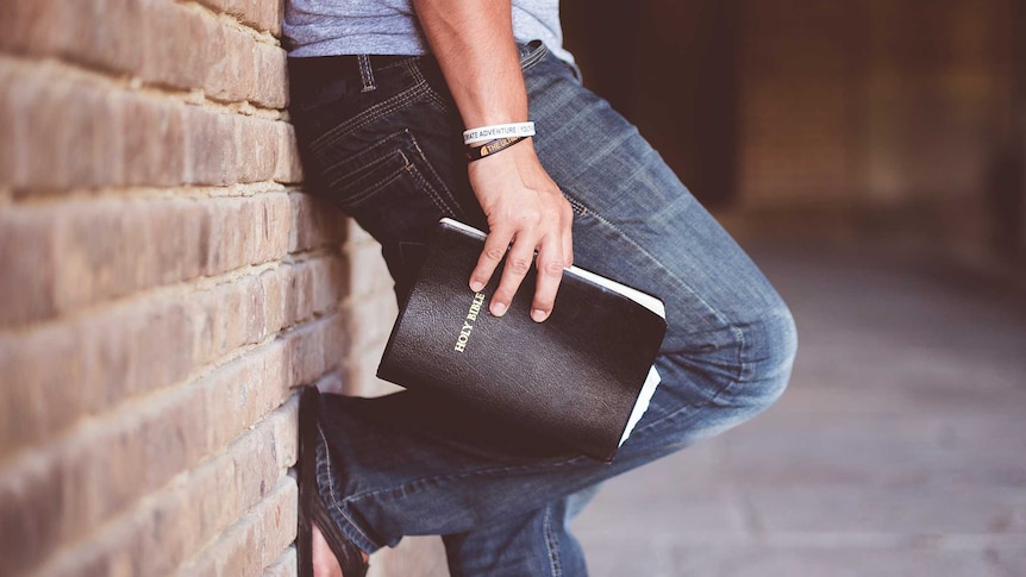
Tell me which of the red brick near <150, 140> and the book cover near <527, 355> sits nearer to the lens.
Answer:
Closer: the red brick
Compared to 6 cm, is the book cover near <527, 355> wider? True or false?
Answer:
true
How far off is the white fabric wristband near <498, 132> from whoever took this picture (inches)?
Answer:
About 54.8 in.
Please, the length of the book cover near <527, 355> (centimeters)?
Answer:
Around 23.1 cm long.
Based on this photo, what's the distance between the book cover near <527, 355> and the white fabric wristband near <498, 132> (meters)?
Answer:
Roughly 0.196 m.
